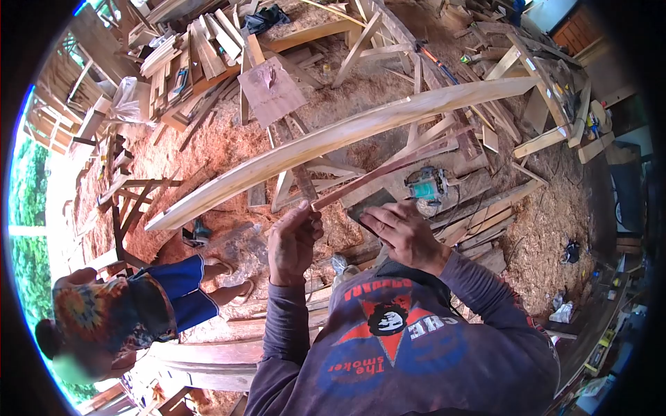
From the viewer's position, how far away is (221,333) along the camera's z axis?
1.546 m

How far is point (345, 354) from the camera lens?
0.271 m

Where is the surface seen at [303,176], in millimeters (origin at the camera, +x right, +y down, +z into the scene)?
(-114, -131, 752)

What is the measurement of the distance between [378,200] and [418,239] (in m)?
0.127

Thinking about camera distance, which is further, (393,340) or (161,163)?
(161,163)

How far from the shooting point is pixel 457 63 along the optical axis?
1.577 meters

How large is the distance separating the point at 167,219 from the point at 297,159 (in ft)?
1.774

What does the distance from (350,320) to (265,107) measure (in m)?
0.784

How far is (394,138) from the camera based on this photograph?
1.521 metres

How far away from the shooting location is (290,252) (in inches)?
13.08

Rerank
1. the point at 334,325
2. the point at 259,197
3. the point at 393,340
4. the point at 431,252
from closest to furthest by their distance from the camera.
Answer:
the point at 393,340
the point at 431,252
the point at 334,325
the point at 259,197

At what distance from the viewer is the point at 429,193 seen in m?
1.343

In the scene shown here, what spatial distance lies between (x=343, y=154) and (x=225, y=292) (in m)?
1.326

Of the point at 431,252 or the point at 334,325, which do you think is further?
the point at 334,325

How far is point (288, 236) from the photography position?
326 mm

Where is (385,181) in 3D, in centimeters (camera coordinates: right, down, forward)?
(34.7, -21.2, 141.8)

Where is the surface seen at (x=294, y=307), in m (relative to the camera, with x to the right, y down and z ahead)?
(-0.070, 0.167, 0.343)

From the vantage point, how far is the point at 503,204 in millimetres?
1467

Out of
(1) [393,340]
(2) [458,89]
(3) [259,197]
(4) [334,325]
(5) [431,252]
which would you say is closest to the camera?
(1) [393,340]

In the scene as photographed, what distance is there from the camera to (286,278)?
0.327 meters

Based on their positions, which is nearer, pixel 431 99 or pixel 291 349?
pixel 291 349

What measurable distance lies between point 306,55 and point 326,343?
2.054 m

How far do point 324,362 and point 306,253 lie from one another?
0.187 metres
